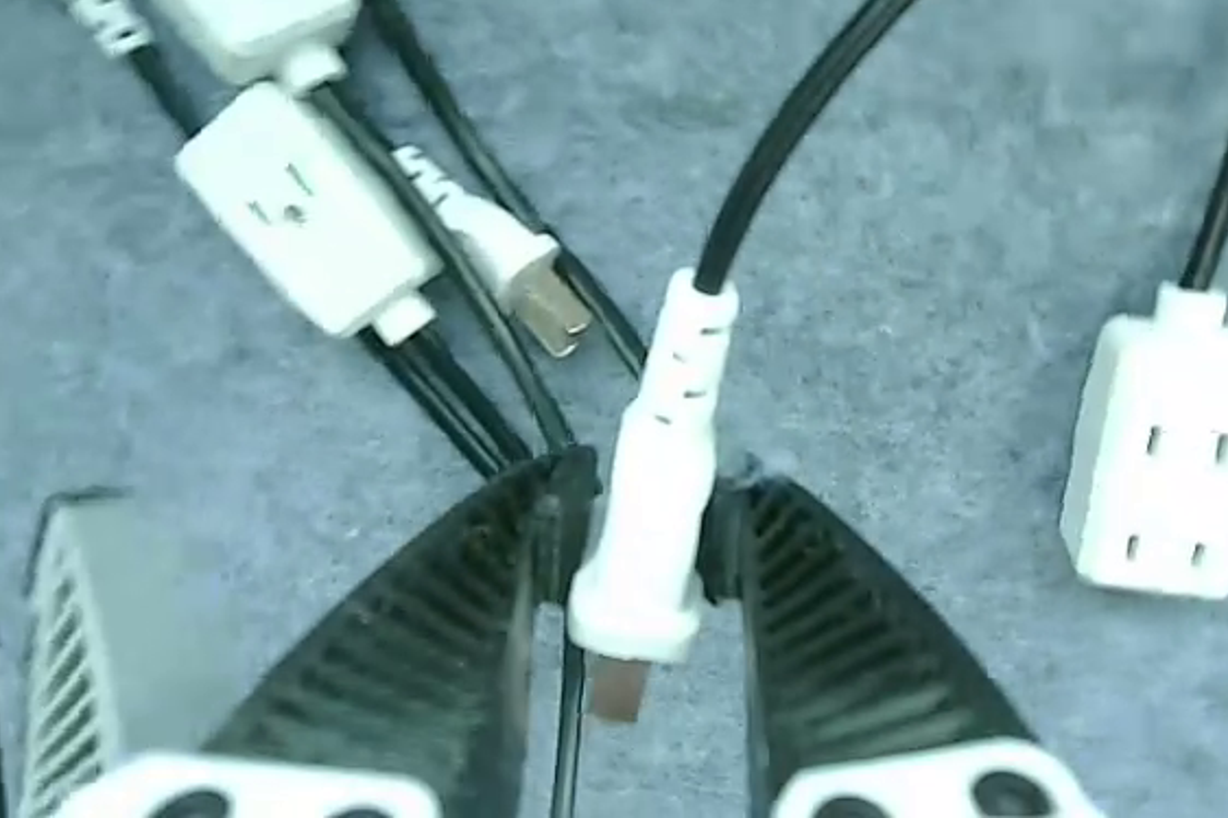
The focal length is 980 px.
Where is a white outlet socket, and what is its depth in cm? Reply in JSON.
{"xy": [1163, 436], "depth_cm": 17.8}
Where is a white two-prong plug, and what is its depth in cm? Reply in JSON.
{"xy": [641, 534], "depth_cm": 11.6}
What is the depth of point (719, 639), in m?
0.228
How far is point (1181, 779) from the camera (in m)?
0.213
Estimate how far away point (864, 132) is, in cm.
19.5
